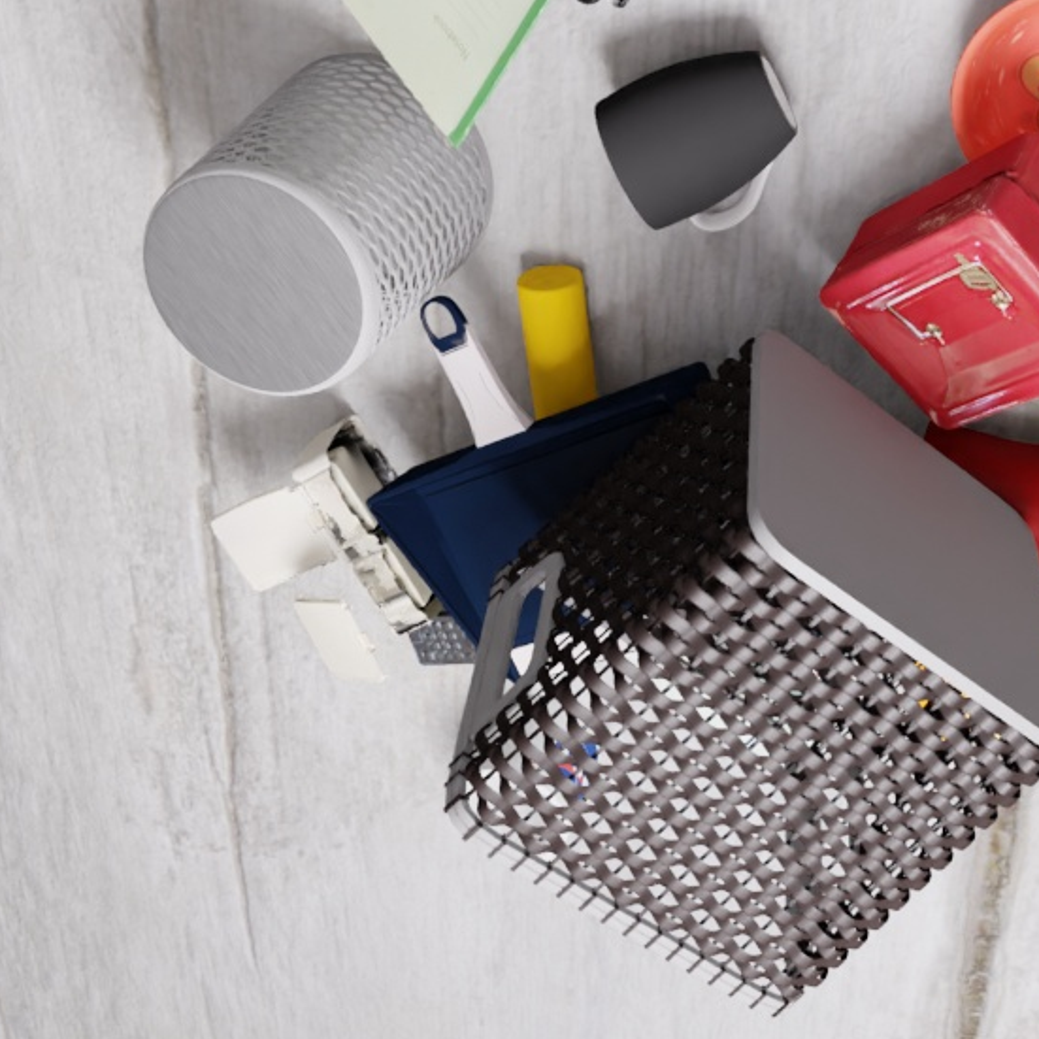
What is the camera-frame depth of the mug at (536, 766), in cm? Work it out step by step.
Edges: (575, 717), (469, 837)
Real size across the view ≈ 12.2 cm
Size in the image = √((575 - 469)² + (837 - 717)²) = 160 px
Focal length ≈ 1730 px
Distance from the camera = focal length × real size / size in the image = 1730 × 12.2 / 160 = 131.9 cm
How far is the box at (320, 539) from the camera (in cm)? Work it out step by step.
Edges: (244, 501), (384, 678)
Real size across the view ≈ 15.4 cm
Size in the image = √((384 - 244)² + (678 - 501)²) = 226 px
Distance from the camera = focal length × real size / size in the image = 1730 × 15.4 / 226 = 117.9 cm
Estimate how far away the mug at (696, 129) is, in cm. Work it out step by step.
Edges: (615, 176), (791, 110)
Real size across the view ≈ 11.1 cm
Size in the image = √((791 - 615)² + (176 - 110)²) = 188 px
Distance from the camera = focal length × real size / size in the image = 1730 × 11.1 / 188 = 102.1 cm
